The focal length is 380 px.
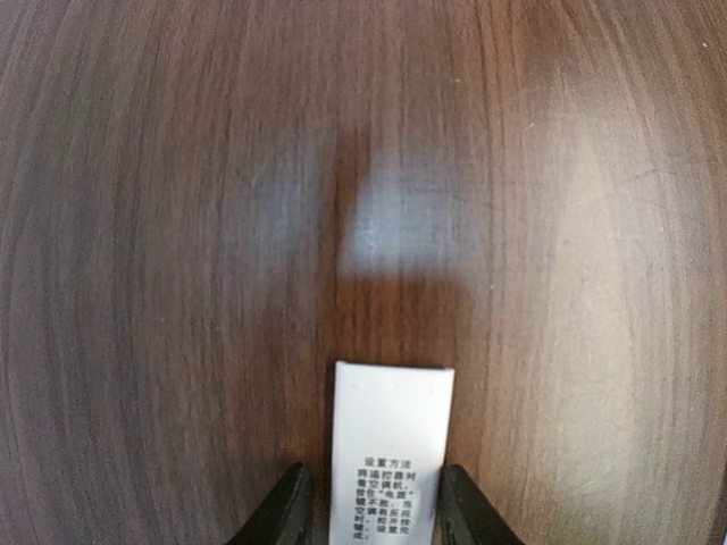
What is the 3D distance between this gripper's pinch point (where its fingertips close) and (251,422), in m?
0.037

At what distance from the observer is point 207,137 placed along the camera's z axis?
3.81 inches

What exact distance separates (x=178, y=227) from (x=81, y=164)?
0.162ft

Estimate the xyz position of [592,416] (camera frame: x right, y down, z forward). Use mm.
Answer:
(63, 38, 94)

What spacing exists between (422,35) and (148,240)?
0.099 meters

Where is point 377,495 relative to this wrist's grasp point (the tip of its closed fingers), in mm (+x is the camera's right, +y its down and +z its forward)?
(0, 1, -5)

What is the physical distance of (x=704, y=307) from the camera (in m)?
0.093

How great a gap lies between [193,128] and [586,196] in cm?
11.4

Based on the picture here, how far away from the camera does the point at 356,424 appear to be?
3.53 inches

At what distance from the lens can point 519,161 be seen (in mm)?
95

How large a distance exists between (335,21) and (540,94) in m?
0.065

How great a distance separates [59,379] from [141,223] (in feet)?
0.208

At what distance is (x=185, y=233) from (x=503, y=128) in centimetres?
9.2

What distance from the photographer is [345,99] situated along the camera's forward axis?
96 millimetres

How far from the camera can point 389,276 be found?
9.5 cm

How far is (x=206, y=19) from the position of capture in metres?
0.097

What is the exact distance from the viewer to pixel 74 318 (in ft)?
0.319

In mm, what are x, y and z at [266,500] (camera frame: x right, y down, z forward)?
(-23, 46, 71)

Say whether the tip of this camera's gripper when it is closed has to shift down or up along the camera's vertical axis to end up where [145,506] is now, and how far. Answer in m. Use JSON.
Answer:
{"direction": "down", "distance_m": 0.020}

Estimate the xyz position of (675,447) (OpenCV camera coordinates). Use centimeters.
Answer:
(10.2, 5.5, 9.3)

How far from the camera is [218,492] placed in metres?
0.096

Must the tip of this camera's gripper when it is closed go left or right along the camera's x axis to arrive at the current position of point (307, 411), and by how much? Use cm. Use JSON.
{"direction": "left", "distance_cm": 1.8}
